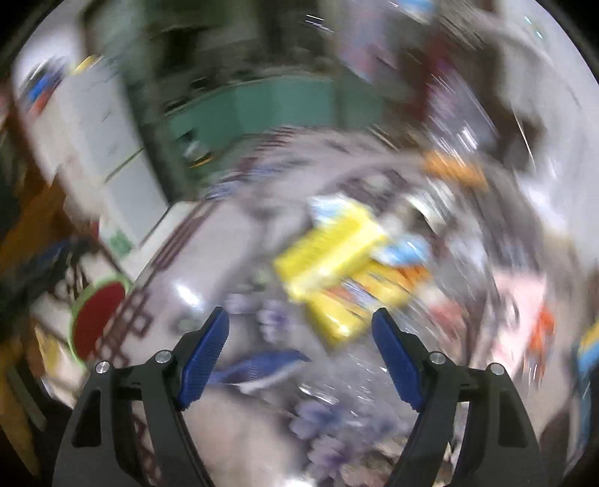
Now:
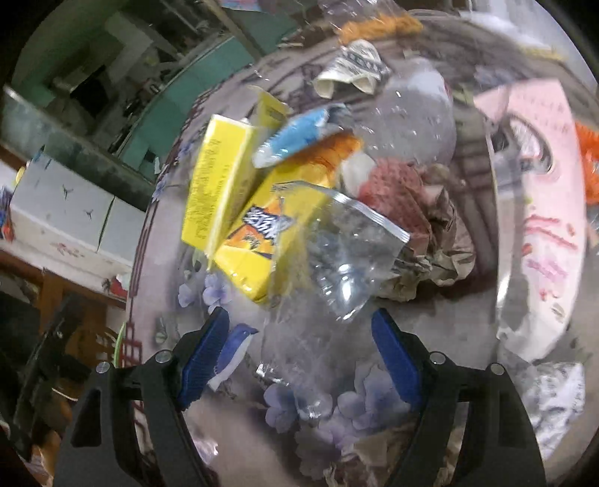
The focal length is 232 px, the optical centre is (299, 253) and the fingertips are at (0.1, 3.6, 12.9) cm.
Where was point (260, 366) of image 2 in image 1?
[302, 385]
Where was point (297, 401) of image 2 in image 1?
[329, 417]
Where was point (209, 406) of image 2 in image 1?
[238, 407]
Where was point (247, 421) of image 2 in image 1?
[272, 425]
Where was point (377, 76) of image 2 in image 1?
[443, 221]
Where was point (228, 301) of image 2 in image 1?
[290, 329]
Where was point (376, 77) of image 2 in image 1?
[443, 222]
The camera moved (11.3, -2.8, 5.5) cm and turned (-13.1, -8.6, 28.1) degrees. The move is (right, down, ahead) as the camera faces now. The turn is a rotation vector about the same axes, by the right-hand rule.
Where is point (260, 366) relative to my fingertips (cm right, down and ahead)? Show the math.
Same point in image 1: (302, 385)
Lens distortion: too large to triangulate
Estimated depth ~ 16.2 cm
Right of the camera ~ -3.0 cm
Down from the camera ~ 8.7 cm
From the fingertips = (right, down, depth) - fingertips = (-3.0, 8.7, 16.2) - (0.1, 3.6, 12.9) = (-3.1, 5.1, 3.3) cm
Is that point where the fingertips would close? no
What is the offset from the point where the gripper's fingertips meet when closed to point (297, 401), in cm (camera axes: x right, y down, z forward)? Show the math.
Same point in image 1: (329, 417)
Lens distortion: too large to triangulate
Estimated depth ~ 14.0 cm
Right of the camera ~ -0.2 cm
Down from the camera ~ 10.5 cm
From the fingertips = (right, down, depth) - fingertips = (-0.2, 10.5, 14.0) - (0.1, 3.6, 12.9) = (-0.3, 6.9, 1.1) cm
Is that point where the fingertips would close? no
